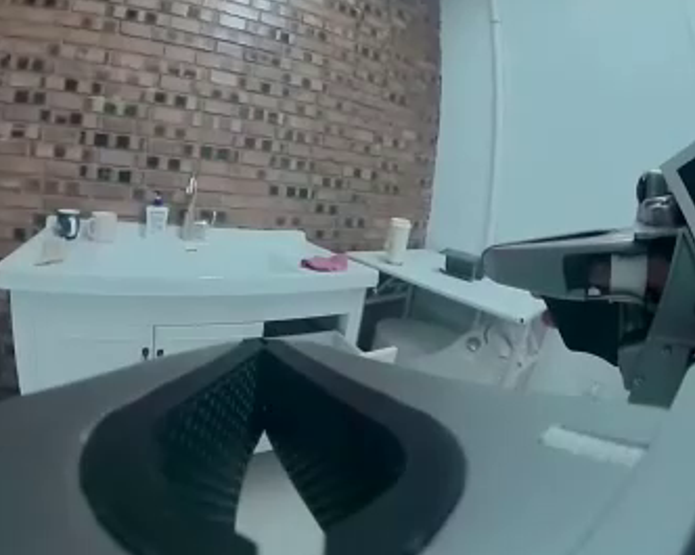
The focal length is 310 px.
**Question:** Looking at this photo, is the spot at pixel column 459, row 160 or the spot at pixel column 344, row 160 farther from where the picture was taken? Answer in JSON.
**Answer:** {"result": "spot at pixel column 459, row 160"}

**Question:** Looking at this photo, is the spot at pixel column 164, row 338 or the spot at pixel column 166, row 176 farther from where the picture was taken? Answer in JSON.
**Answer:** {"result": "spot at pixel column 166, row 176"}

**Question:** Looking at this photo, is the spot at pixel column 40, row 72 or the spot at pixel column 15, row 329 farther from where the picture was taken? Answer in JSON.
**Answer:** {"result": "spot at pixel column 40, row 72"}

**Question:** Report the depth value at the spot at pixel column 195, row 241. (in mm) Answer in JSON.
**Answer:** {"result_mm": 1036}

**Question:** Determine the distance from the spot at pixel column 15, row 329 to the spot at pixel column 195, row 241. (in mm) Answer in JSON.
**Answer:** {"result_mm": 647}

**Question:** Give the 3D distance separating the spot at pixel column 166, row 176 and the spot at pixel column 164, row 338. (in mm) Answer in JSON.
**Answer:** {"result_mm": 603}

